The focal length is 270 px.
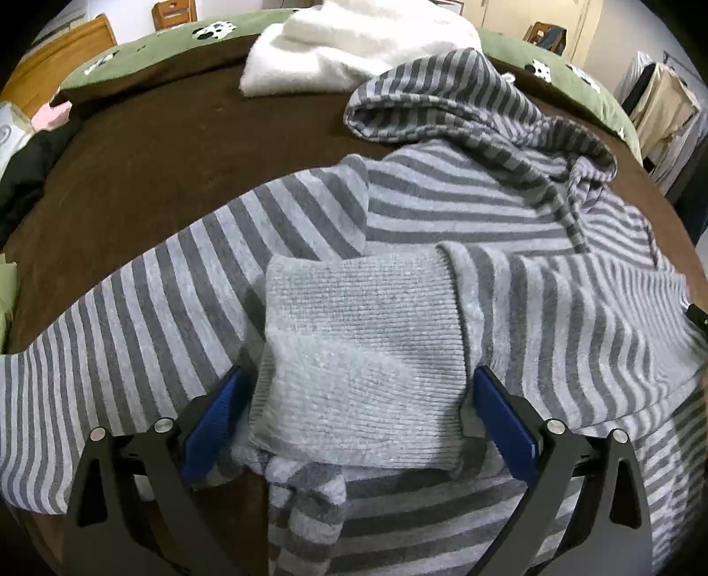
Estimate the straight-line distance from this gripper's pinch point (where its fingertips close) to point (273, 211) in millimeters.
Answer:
94

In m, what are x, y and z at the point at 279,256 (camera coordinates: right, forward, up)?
(-0.034, 0.117, 0.017)

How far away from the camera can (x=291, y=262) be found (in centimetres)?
11.4

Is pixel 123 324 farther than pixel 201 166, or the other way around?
pixel 201 166

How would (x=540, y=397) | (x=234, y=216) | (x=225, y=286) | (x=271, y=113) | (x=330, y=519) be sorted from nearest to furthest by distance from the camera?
(x=330, y=519)
(x=540, y=397)
(x=225, y=286)
(x=234, y=216)
(x=271, y=113)

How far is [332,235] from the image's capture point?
138 mm

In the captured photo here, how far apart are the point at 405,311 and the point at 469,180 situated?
13.0 centimetres

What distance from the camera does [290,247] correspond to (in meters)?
0.134

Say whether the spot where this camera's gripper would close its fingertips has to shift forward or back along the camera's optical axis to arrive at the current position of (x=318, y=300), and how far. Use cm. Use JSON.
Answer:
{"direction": "back", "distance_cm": 2.4}

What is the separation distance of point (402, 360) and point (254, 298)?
0.072 meters

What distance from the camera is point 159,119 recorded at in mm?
262

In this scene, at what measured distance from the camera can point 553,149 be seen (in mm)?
226

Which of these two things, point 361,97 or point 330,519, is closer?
point 330,519

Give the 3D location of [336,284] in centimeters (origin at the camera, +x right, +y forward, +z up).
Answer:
(-0.7, 10.9, 0.4)

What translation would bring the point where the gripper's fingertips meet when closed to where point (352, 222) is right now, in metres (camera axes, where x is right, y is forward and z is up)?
(-0.002, 0.011, 0.073)

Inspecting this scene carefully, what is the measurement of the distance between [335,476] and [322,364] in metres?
0.039

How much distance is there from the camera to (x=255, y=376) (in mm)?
108

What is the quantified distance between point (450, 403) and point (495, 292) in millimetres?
53

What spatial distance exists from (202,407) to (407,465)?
0.075 meters

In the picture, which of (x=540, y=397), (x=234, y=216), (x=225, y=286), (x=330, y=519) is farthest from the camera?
(x=234, y=216)

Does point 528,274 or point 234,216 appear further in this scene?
point 234,216

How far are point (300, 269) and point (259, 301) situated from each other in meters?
0.027

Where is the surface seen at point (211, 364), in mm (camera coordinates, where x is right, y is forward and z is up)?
(-65, 108, -32)

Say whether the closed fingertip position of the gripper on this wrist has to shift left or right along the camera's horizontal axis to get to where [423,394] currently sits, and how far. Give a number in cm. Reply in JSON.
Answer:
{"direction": "right", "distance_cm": 2.6}

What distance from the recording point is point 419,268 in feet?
0.372

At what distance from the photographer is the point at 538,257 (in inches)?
5.48

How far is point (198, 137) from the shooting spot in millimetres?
220
